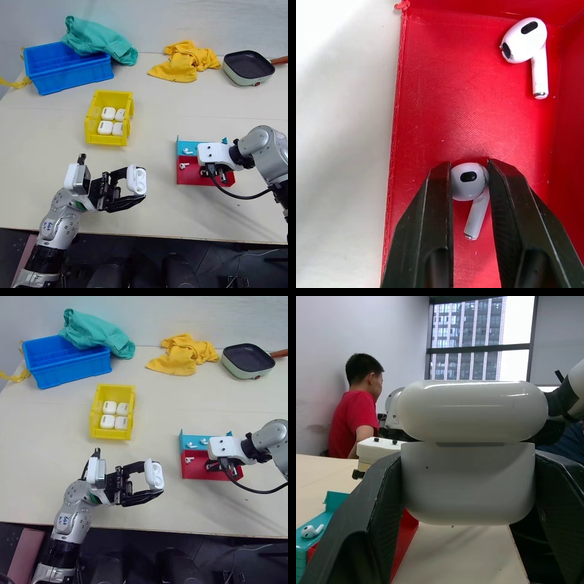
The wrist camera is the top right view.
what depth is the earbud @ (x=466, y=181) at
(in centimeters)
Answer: Looks like 9.4 cm.
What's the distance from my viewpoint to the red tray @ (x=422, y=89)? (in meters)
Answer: 0.106 m, roughly.
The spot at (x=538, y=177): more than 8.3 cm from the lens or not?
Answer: yes
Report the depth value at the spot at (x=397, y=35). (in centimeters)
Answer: It's roughly 10.6 cm from the lens.
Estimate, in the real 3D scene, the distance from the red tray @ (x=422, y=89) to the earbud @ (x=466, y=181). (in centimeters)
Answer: Roughly 4.5 cm.
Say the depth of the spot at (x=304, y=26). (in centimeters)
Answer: About 10.8 cm from the camera.
